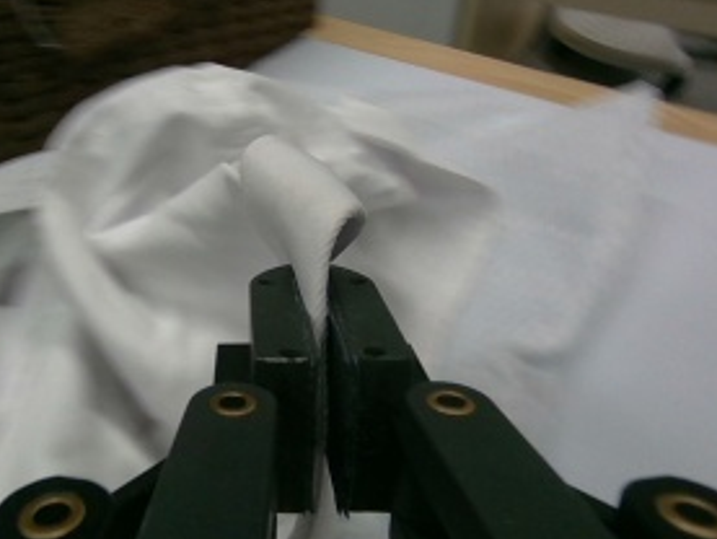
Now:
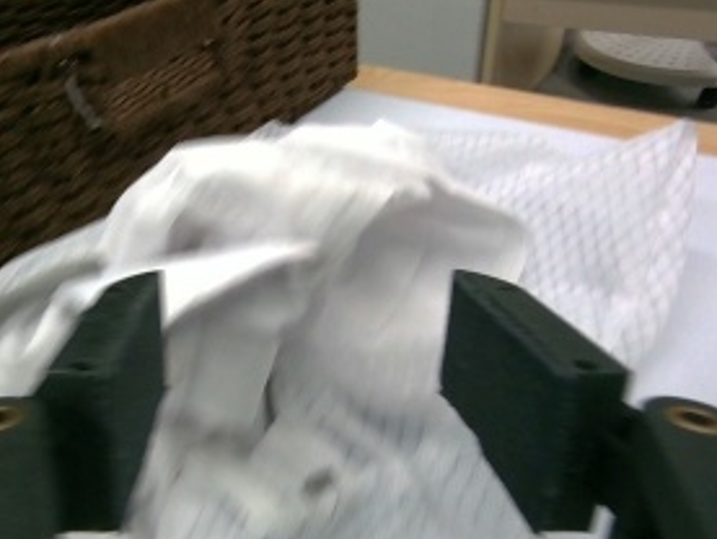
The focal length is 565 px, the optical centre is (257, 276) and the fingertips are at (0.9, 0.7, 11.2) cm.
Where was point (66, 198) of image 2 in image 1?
[17, 118]
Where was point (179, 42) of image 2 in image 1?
out of view
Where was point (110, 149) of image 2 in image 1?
[63, 73]
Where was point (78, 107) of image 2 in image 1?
[34, 27]
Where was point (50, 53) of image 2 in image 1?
out of view
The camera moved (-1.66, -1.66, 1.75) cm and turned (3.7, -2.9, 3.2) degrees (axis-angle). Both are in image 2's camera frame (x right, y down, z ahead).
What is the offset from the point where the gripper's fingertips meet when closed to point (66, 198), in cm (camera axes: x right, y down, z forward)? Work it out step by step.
In image 1: (17, 118)
Lens distortion: small
Without the rotation = (17, 118) rotated by (-3.7, 2.9, -3.2) degrees = (46, 172)
Parallax in y = 172 - 198 = -26 px
Pixels from centre = 172 - 276 = -104 px
Depth = (focal length * move down - pixels from centre * move ahead) / parallax = (565 * (-1.66) - (-104) * 1.75) / (-26) = (-937.9 - (-182)) / (-26) = -755.9 / (-26) = 29.1 cm
Right of the camera = (x - centre x) * depth / focal length = (66 - 257) * 29.1 / 565 = -9.8 cm
Down from the camera = (y - centre y) * depth / focal length = (198 - 276) * 29.1 / 565 = -4.0 cm
From the fingertips = (right, down, depth) - fingertips = (-9.8, -4.0, 29.1) - (0.9, 0.7, 11.2) = (-10.7, -4.7, 17.9) cm
Between the fingers? no
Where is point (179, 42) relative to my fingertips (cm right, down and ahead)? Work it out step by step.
In image 1: out of view, so can't triangulate
Depth: about 29.2 cm
Right of the camera = (x - centre x) * depth / focal length = (179 - 257) * 29.2 / 565 = -4.0 cm
Down from the camera = (y - centre y) * depth / focal length = (42 - 276) * 29.2 / 565 = -12.1 cm
From the fingertips = (right, down, depth) - fingertips = (-4.0, -12.1, 29.2) - (0.9, 0.7, 11.2) = (-4.9, -12.8, 18.0) cm
Between the fingers? no
